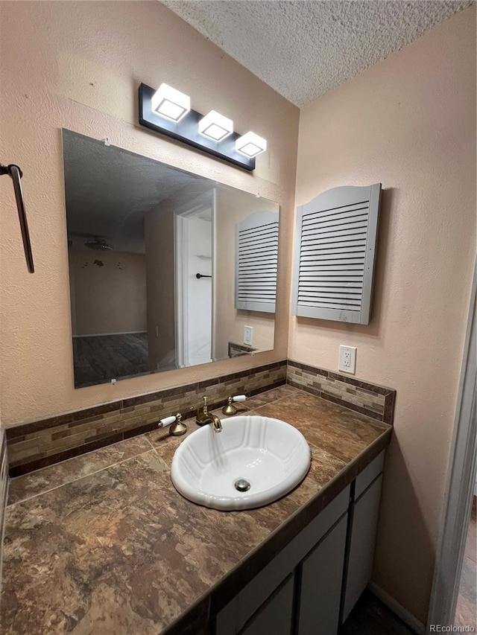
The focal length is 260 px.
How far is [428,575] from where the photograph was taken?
1.07 m

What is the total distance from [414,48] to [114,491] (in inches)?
72.8

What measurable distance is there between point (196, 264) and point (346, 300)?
70 centimetres

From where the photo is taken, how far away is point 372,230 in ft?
3.61

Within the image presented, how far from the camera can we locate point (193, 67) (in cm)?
102

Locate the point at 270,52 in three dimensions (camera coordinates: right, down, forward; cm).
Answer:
(13, -110, 108)

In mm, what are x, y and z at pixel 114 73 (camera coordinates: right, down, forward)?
(-400, -788, 845)

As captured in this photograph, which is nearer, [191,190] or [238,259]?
[191,190]

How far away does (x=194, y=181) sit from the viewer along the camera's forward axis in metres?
1.08

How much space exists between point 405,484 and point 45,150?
1.78 m

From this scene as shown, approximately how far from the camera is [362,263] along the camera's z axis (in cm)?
114

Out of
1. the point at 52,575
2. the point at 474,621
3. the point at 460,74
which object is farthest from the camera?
the point at 474,621

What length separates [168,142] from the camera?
980 millimetres

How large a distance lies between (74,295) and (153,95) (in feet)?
2.42

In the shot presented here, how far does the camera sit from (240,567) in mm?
546

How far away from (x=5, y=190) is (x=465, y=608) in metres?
2.42

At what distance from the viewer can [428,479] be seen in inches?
41.6

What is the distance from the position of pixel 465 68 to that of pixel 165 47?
1.05m

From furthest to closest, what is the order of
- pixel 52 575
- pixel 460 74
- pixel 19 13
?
pixel 460 74 → pixel 19 13 → pixel 52 575

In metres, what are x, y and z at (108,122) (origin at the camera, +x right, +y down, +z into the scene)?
(-0.42, -0.63, 0.85)

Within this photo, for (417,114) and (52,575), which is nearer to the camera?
(52,575)

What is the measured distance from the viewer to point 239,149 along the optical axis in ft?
3.76

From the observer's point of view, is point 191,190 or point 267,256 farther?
point 267,256
